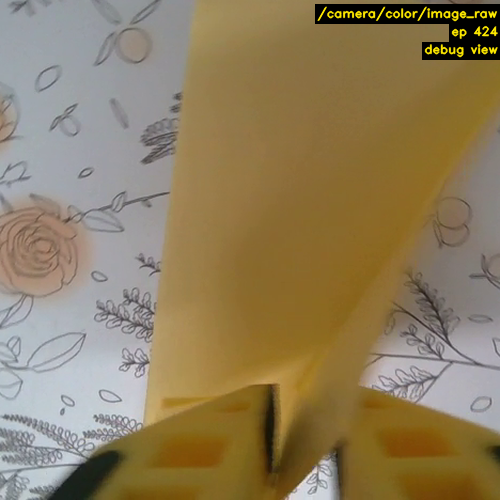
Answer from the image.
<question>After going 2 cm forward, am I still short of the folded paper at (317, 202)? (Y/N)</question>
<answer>Y.</answer>
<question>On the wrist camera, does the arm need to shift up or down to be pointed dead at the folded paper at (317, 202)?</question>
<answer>Up.</answer>
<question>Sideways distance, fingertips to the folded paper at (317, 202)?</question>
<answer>Right: 0.5 cm.</answer>
